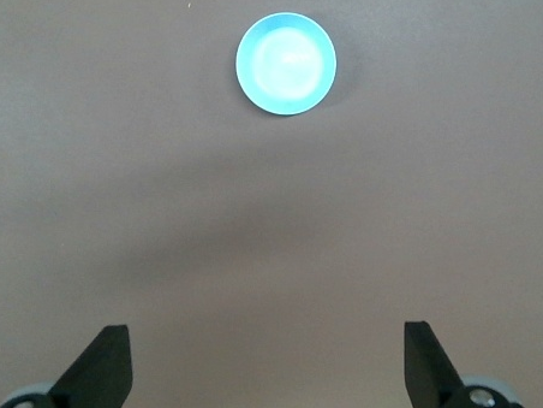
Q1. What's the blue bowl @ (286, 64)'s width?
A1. That'd be about 0.125 m.

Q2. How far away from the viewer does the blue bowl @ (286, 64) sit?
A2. 0.594 m.

